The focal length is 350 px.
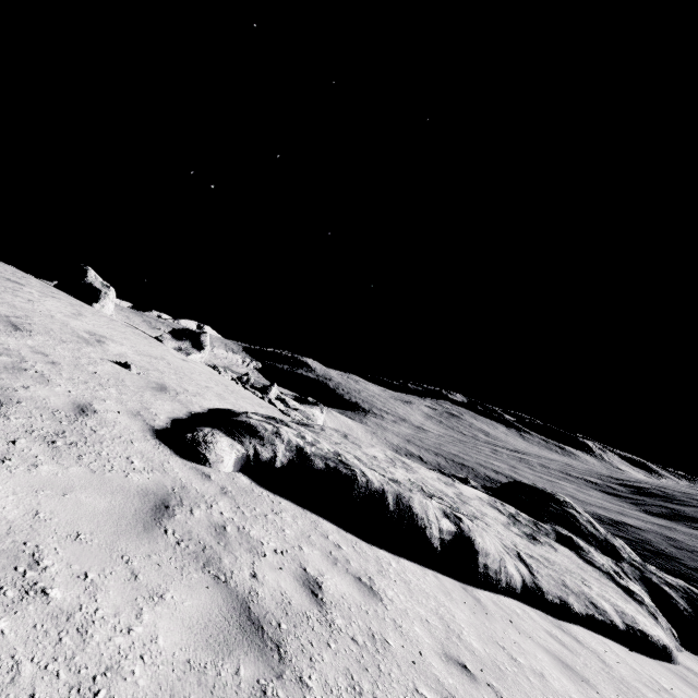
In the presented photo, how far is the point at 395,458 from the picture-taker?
16281 millimetres

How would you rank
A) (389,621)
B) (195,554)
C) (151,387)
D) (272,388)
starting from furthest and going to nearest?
(272,388) > (151,387) > (389,621) > (195,554)

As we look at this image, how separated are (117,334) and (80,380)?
8.42 m

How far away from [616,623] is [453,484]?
763 cm

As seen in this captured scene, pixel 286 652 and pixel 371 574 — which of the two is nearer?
pixel 286 652

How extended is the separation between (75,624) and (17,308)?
9.64 meters

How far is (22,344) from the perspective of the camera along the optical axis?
256 inches

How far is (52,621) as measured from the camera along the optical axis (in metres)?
2.20

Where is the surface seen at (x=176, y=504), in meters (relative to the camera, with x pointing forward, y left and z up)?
(4.18, 2.07, -1.86)

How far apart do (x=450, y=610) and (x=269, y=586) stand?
3386mm

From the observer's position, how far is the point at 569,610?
8.39 meters

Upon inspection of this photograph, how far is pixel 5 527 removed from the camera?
264cm

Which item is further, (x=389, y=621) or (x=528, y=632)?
(x=528, y=632)

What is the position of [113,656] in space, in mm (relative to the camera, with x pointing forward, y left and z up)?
(2195, 1478, -1931)

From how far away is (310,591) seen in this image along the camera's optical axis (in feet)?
13.0

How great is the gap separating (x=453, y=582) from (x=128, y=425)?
6.52 metres

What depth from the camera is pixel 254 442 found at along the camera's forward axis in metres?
6.80

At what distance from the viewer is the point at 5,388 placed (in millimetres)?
4602

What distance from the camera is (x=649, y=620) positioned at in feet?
36.0

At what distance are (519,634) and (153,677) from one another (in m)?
6.27

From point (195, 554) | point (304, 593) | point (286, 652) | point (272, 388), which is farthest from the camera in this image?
point (272, 388)

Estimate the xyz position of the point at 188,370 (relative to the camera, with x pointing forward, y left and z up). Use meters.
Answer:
(14.81, 6.83, -0.90)

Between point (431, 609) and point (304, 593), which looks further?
point (431, 609)
